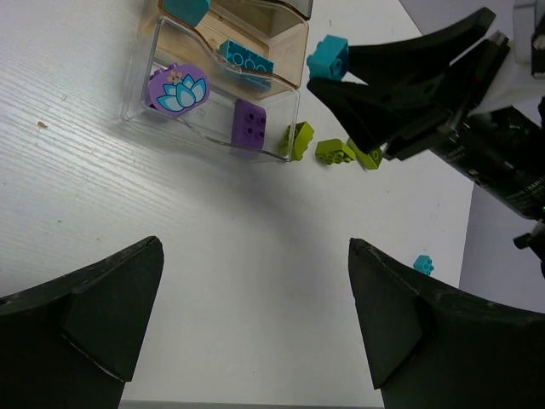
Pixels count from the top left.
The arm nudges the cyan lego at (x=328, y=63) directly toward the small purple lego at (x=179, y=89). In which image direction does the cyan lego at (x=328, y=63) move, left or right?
left

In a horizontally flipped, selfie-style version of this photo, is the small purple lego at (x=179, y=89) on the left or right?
right

